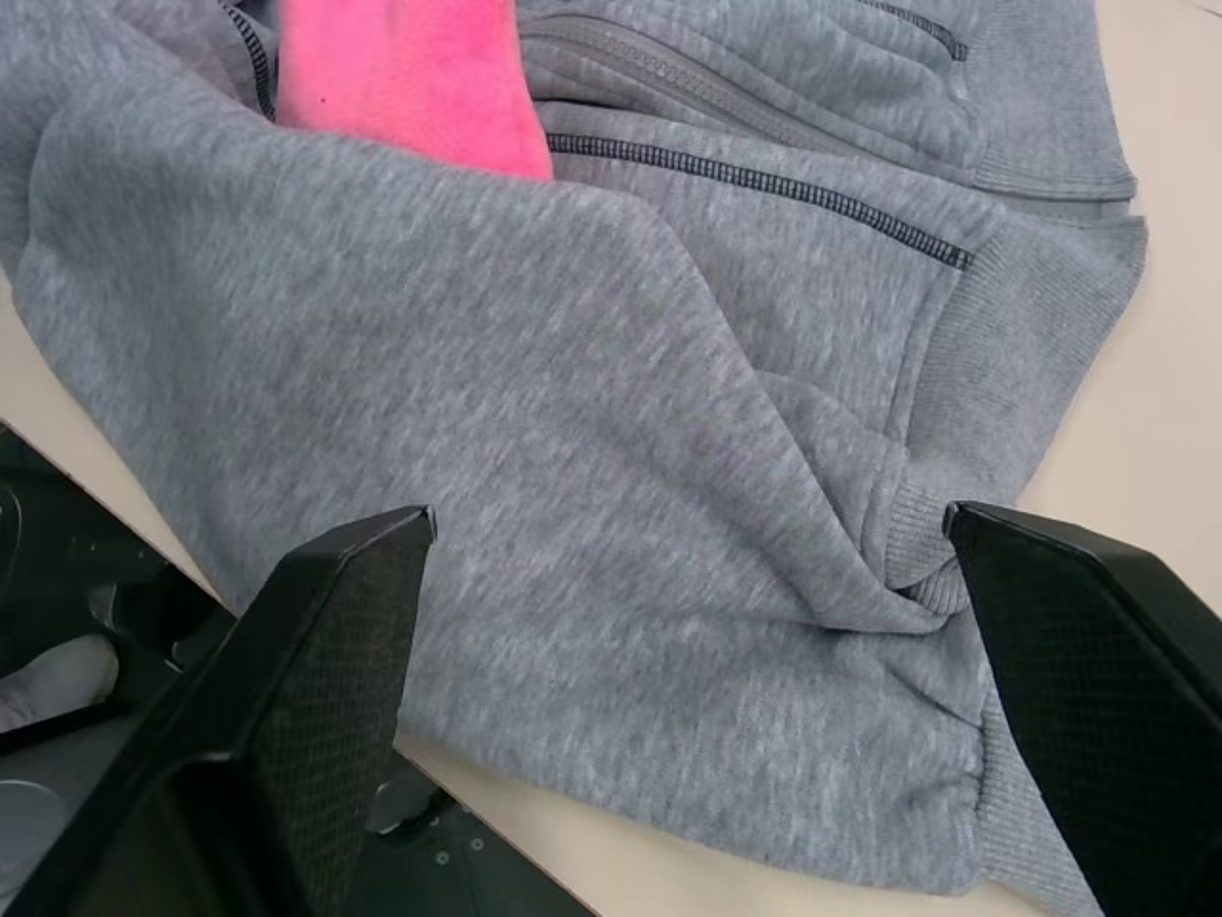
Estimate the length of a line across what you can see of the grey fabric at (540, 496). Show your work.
Real size ≈ 14.8 cm
Edge pixels: (483, 763), (623, 111)
Size in pixels = √((623 − 483)² + (763 − 111)²) = 667 px
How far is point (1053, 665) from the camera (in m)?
0.078
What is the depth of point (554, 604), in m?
0.149
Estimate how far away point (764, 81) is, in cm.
18.6
